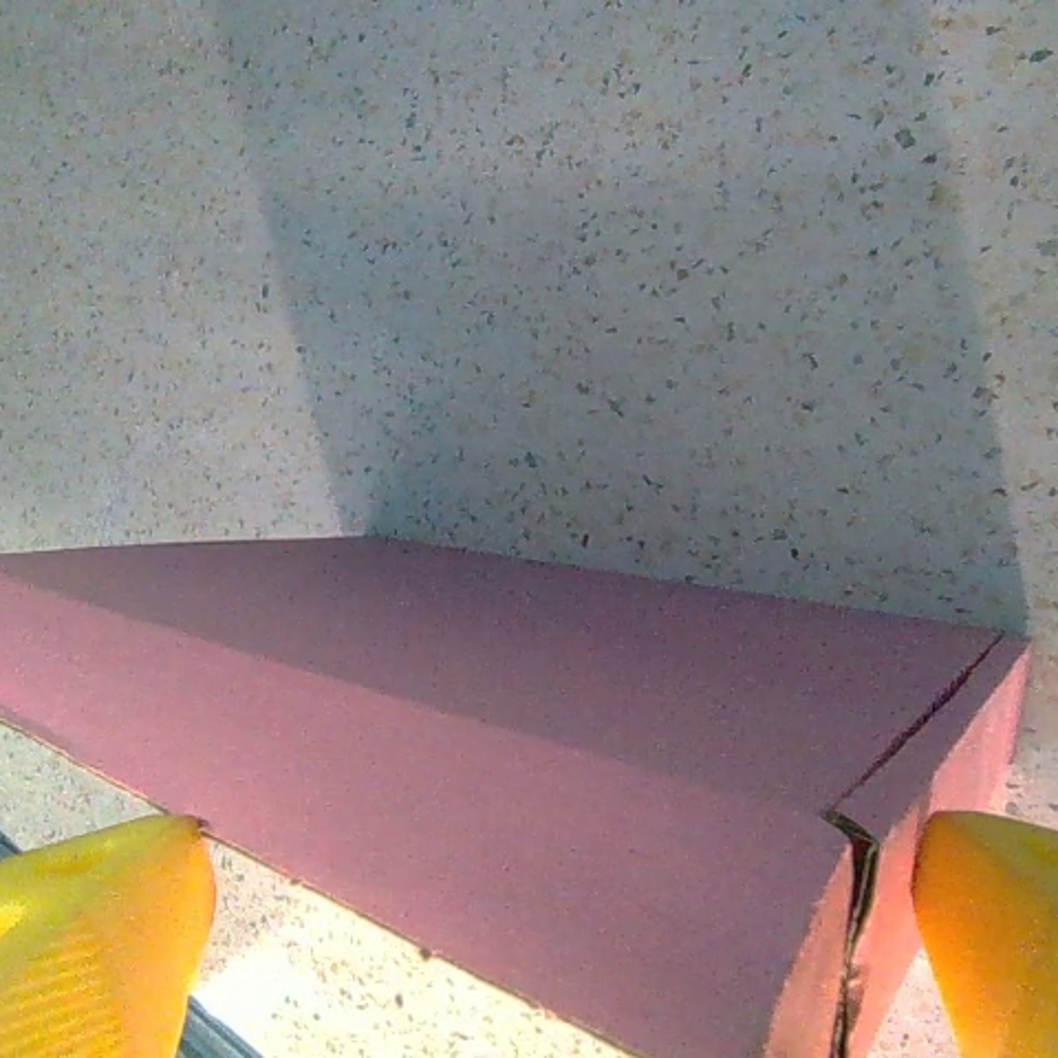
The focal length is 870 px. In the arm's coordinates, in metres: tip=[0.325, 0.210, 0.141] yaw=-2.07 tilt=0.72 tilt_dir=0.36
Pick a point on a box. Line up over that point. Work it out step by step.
Box: at (501, 728)
Where the gripper would land: (560, 858)
Error right in the picture ≈ -0.016 m
Error up in the picture ≈ 0.010 m
Picture right, in the arm's axes = (cos(yaw), sin(yaw)) = (cos(-2.07), sin(-2.07)) = (-0.479, -0.878)
Picture up, in the arm's axes = (-sin(yaw), cos(yaw)) = (0.878, -0.479)
Move = error right × picture right + error up × picture up = -0.016 × (-0.479, -0.878) + 0.010 × (0.878, -0.479) = (0.016, 0.009) m
Goal = tip + move = (0.325, 0.210) + (0.016, 0.009) = (0.341, 0.219) m
Distance to move = √(0.016² + 0.009²) = 0.018 m
Already lined up (within 0.02 m)? 0.018 < 0.02, so yes
